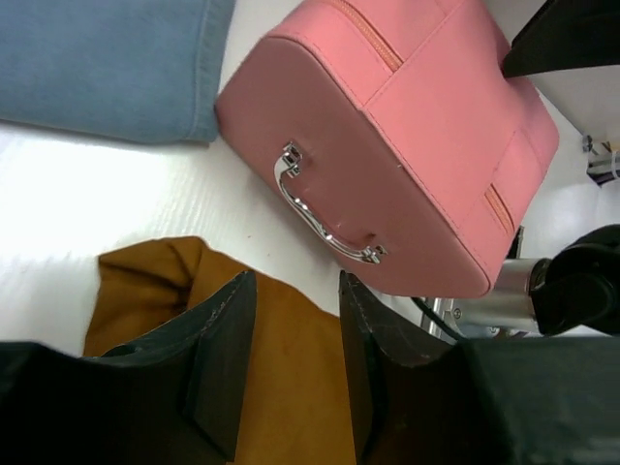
Say the depth of point x=24, y=173.
(a) 7.7 inches (b) 32.9 inches (c) 15.9 inches
Answer:
(a) 7.7 inches
Is point x=556, y=204 or point x=435, y=62 the nearer one?
(a) point x=435, y=62 (b) point x=556, y=204
Answer:
(a) point x=435, y=62
Find the real distance, not the image one, between point x=435, y=62 and point x=24, y=173.
(a) 18.3 inches (b) 8.8 inches (c) 37.9 inches (d) 4.2 inches
Answer:
(b) 8.8 inches
